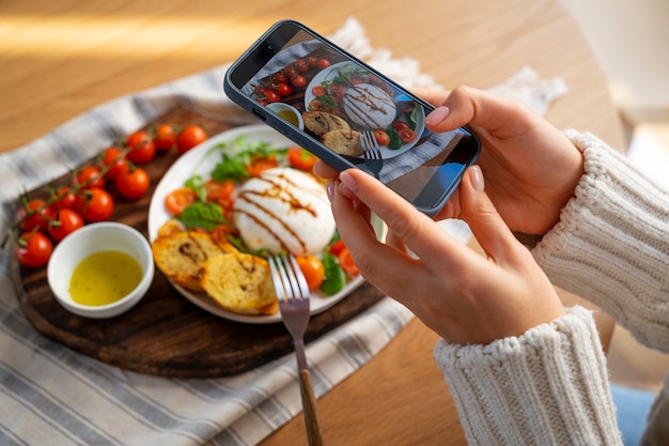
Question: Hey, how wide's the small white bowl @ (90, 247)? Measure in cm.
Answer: approximately 8.7 centimetres

